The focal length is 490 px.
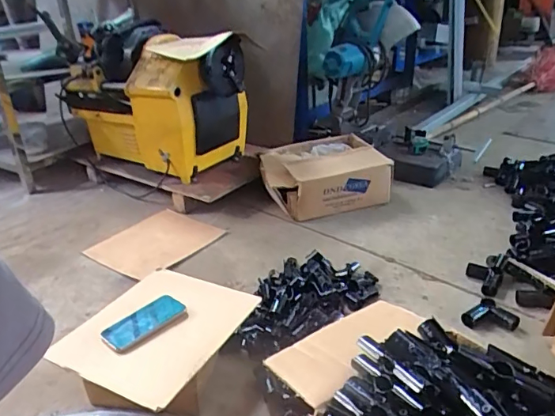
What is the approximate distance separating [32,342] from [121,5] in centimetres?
225.8

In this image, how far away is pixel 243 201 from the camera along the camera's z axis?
1.542m

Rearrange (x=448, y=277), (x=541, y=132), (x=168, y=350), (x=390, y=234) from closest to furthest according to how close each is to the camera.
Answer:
(x=168, y=350) → (x=448, y=277) → (x=390, y=234) → (x=541, y=132)

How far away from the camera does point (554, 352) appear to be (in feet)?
2.822

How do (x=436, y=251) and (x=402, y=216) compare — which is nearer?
(x=436, y=251)

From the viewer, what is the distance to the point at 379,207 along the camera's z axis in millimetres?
1450

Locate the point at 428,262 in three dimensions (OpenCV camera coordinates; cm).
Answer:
(37.2, 13.5, 120.3)

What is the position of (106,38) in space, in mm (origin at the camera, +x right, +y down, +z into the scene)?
(-578, -573, 1678)

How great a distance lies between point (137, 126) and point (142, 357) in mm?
978

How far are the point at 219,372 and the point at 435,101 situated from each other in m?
1.802

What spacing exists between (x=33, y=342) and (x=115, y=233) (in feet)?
3.790

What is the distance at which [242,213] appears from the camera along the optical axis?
1.542 metres

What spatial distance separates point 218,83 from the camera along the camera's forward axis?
1.574 metres

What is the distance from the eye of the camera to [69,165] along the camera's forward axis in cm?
186.4

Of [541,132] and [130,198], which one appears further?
[541,132]

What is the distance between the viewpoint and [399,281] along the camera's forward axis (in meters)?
1.124

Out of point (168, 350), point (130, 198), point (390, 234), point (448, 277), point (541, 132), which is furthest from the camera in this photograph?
point (541, 132)

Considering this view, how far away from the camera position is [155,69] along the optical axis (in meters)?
1.552

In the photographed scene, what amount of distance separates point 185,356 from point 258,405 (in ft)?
0.509

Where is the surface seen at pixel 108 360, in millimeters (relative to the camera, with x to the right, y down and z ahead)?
(-284, 256, 827)

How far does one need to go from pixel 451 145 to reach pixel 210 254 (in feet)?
2.907

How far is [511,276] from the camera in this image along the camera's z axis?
1.072 meters

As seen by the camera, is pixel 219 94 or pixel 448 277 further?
pixel 219 94
